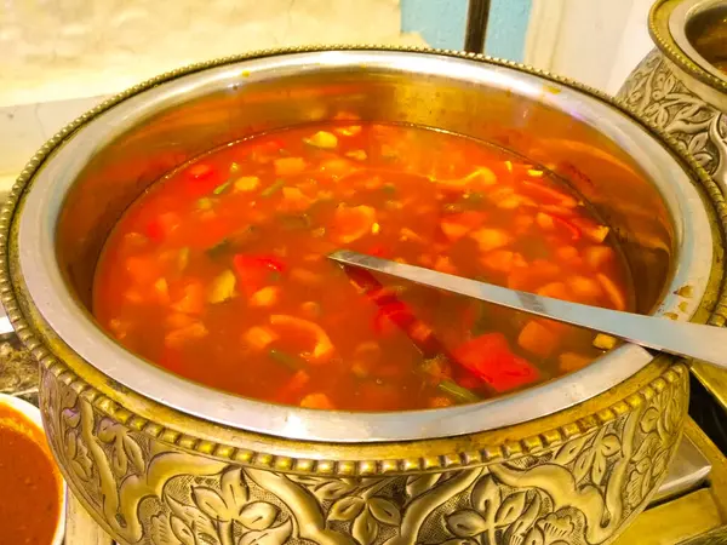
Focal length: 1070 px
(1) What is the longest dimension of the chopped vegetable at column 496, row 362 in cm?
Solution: Around 4.2 centimetres, longest side.
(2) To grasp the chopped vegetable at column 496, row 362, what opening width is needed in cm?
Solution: About 2.4 centimetres across.
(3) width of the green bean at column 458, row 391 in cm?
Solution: That'd be about 0.7 centimetres.
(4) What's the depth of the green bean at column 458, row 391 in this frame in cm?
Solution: It's about 51.5 centimetres away.
